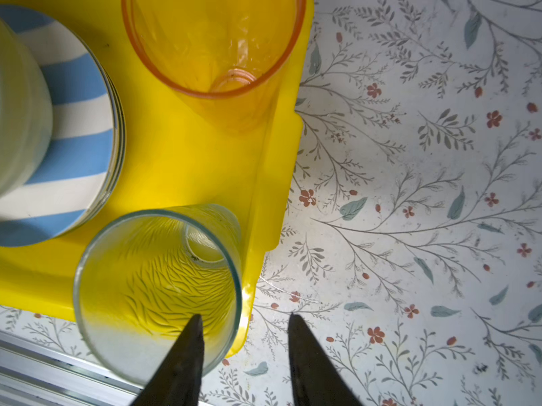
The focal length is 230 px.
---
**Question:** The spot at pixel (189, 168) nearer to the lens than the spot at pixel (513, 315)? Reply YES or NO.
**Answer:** YES.

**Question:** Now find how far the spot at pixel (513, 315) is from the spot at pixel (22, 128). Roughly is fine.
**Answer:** 483 mm.

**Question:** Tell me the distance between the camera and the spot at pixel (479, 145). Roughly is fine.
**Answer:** 265 mm.

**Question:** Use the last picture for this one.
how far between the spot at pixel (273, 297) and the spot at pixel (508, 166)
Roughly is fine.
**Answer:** 283 mm.

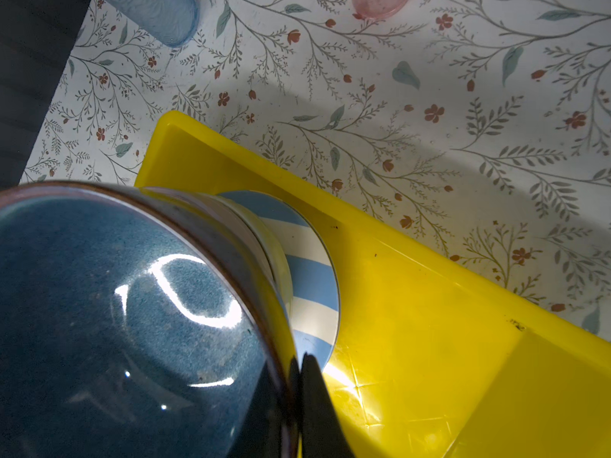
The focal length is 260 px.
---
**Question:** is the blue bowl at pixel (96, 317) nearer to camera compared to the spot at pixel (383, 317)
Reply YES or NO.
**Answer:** YES.

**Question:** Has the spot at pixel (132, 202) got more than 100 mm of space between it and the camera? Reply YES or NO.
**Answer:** NO.

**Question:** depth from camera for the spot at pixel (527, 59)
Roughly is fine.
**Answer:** 233 mm.

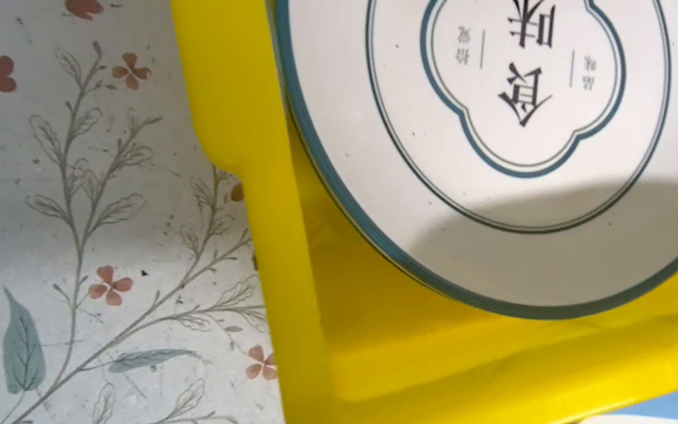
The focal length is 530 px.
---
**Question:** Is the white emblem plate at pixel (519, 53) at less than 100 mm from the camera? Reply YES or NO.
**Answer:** NO.

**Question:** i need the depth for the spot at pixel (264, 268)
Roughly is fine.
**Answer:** 128 mm.

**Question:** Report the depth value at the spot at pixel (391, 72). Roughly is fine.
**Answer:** 214 mm.

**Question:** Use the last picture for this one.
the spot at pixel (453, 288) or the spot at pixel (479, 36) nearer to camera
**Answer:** The spot at pixel (453, 288).

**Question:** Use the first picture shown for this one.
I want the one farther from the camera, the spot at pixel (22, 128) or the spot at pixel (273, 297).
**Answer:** The spot at pixel (273, 297).

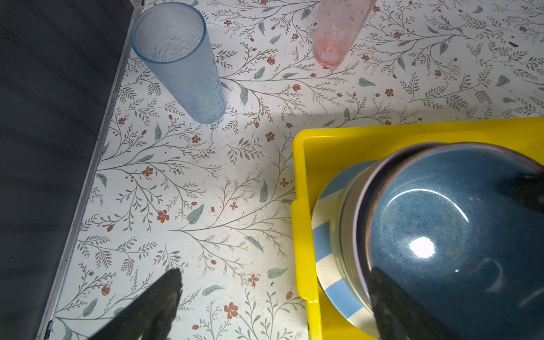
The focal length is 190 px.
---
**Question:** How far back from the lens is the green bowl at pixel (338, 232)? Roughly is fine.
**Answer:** 179 mm.

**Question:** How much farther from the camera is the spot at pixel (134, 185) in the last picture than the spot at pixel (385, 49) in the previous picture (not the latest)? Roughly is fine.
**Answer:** 94 mm.

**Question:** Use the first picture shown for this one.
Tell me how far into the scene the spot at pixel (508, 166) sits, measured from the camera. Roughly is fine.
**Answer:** 269 mm.

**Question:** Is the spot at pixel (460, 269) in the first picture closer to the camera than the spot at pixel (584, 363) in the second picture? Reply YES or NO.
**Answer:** NO.

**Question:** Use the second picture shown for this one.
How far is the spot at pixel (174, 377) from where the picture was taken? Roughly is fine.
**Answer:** 136 mm.

